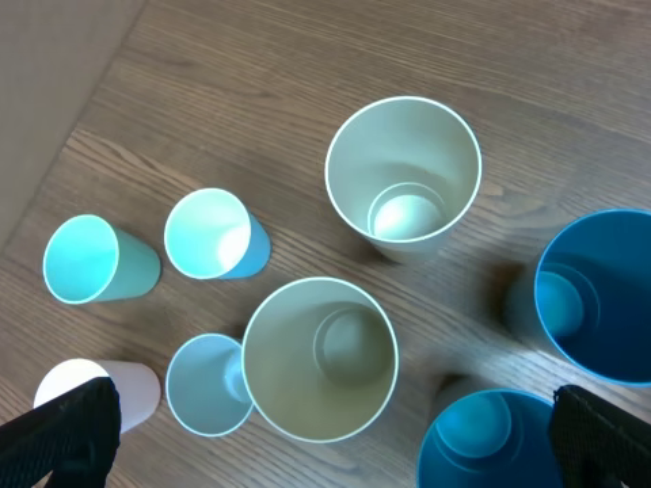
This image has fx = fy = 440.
what is distance of point (601, 426) to the camera
Report lengths in m. Digits only.
=> 0.076
Distance from camera: which is greater, point (163, 105) or point (492, 99)?
=> point (163, 105)
Distance of point (520, 152) from the lens in m? Digits only.
=> 0.407
Checking: how far is point (597, 423) from my camera right now in m? Digits only.
=> 0.077
the camera and point (460, 31) less than 0.78 m apart?
=> yes
